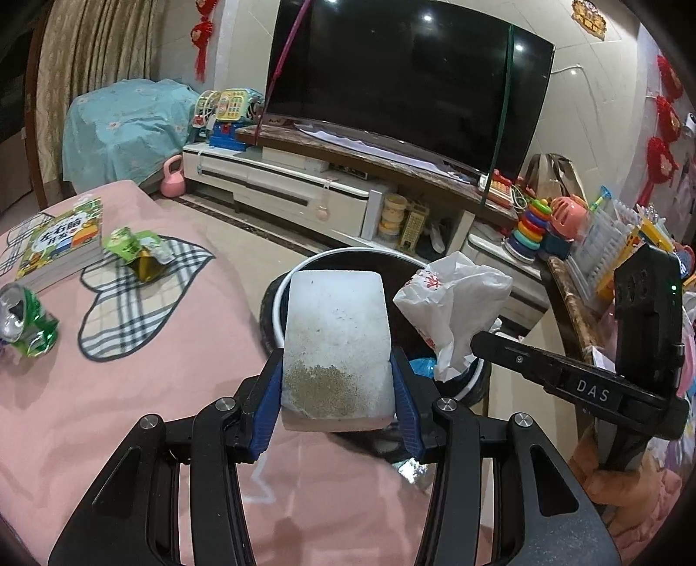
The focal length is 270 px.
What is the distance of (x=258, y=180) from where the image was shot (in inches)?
44.97

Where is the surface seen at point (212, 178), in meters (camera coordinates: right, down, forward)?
(-0.664, -0.583, 1.270)

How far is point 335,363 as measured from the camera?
0.107m

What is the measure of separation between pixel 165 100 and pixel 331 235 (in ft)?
4.405

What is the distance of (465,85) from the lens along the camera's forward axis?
0.705m

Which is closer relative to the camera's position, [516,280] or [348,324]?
[348,324]

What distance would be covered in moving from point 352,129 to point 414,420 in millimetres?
1198

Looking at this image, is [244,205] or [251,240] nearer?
[251,240]

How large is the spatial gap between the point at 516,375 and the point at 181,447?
0.886m

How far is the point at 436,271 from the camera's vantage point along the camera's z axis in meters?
0.169

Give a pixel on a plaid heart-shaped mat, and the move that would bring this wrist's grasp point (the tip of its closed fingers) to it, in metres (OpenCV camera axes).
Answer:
[135, 301], offset (-0.209, -0.019, 0.095)

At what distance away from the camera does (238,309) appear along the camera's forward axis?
0.806ft

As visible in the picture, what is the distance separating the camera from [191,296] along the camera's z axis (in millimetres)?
243

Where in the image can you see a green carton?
[135, 253]

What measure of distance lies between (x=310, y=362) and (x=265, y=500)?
11.4 centimetres

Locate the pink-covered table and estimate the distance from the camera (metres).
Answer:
(174, 392), 0.171 metres

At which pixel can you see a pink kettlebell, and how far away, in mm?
[172,176], 1312 mm

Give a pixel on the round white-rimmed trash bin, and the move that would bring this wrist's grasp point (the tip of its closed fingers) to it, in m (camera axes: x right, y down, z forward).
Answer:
[344, 253], offset (0.011, -0.072, 0.171)

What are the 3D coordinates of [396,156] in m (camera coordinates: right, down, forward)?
(0.247, -0.514, 0.960)

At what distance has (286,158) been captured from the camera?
1.065 metres

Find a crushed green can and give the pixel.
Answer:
(26,318)

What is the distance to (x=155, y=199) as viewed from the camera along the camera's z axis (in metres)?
1.344

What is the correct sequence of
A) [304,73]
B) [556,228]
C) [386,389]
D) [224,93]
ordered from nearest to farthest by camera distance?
[386,389]
[556,228]
[304,73]
[224,93]
